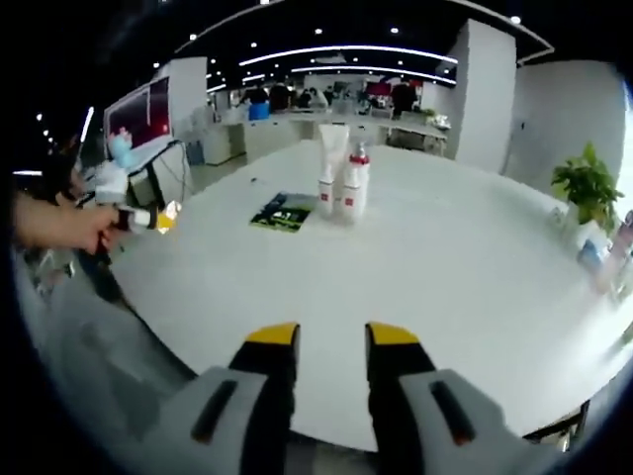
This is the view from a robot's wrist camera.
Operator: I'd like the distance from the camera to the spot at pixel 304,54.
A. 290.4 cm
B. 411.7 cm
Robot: B
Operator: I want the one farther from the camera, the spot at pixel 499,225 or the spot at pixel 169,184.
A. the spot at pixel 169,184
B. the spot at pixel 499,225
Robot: A
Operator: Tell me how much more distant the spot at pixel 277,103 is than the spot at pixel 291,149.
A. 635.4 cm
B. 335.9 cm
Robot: B
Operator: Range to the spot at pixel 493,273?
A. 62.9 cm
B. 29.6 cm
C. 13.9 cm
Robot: B
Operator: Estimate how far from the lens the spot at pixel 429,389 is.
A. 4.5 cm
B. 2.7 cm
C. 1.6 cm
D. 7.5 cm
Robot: A
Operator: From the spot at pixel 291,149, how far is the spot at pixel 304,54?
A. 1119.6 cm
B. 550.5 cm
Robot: B
